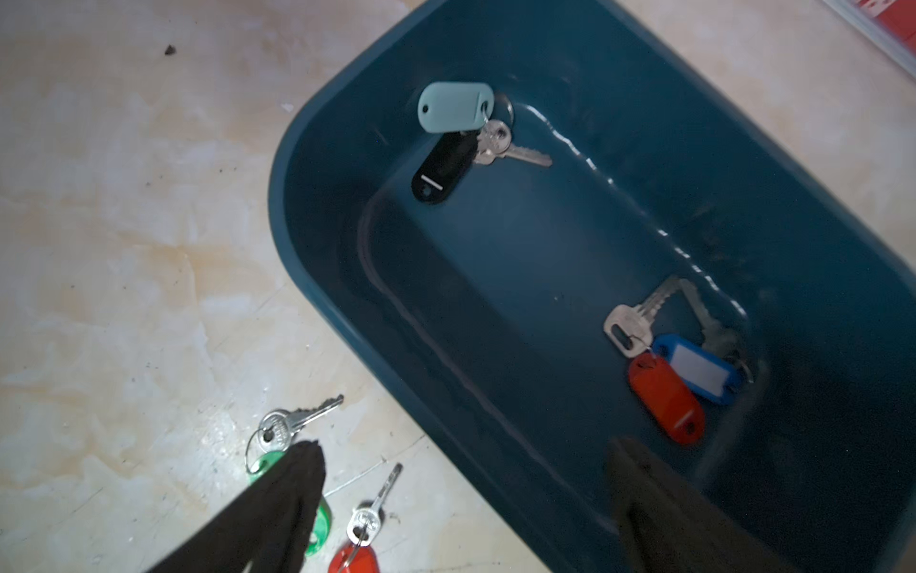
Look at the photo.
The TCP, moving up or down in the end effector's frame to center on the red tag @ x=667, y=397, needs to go 37 mm down.
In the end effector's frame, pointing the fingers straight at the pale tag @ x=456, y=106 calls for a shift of 4 mm to the left and 89 mm up.
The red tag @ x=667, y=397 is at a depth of 167 mm.
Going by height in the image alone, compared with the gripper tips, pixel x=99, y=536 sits lower.
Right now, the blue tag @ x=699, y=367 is 150 mm from the gripper tips.
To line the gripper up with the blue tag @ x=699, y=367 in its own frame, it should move 127 mm to the right and 28 mm down.
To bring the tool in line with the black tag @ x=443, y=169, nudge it left.
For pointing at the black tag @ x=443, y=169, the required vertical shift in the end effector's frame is up.
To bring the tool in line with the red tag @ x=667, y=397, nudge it right.
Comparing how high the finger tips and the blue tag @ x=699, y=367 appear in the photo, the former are lower.
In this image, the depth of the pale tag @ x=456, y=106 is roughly 167 mm.
